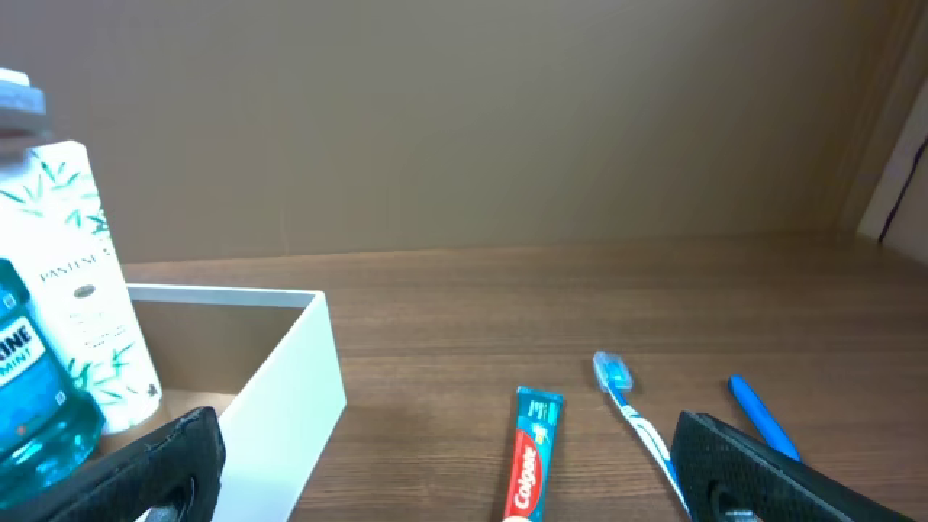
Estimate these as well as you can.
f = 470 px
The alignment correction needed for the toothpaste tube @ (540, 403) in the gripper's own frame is 58 mm to the right and 171 mm down.
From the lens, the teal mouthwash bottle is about 261 mm away.
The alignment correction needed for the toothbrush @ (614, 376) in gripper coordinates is 121 mm to the right and 168 mm down.
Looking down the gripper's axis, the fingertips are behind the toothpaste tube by 201 mm.
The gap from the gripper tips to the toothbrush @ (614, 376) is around 309 mm.
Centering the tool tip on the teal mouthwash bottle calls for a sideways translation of 230 mm to the left.
